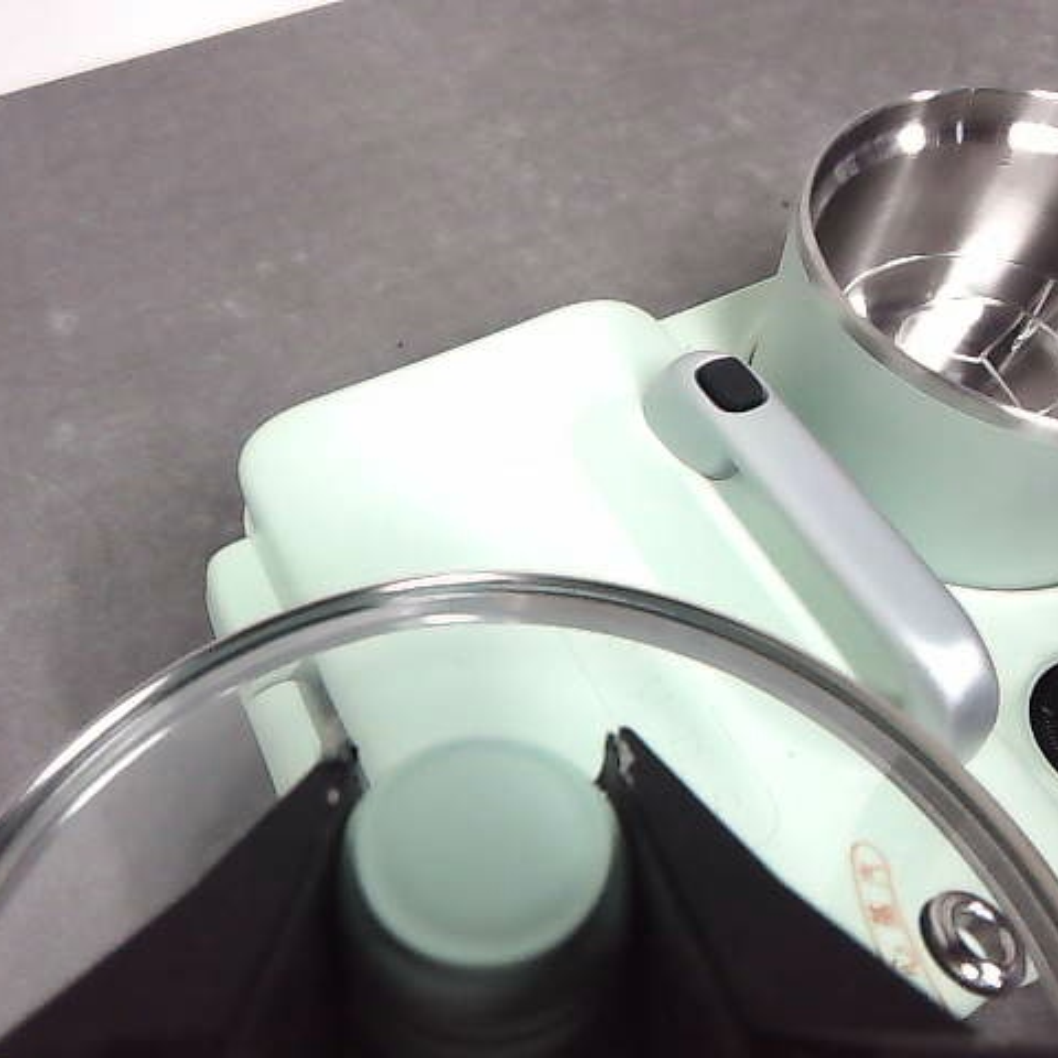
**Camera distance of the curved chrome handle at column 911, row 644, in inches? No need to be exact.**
10 in.

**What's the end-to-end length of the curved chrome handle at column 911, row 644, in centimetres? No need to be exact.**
14 cm.

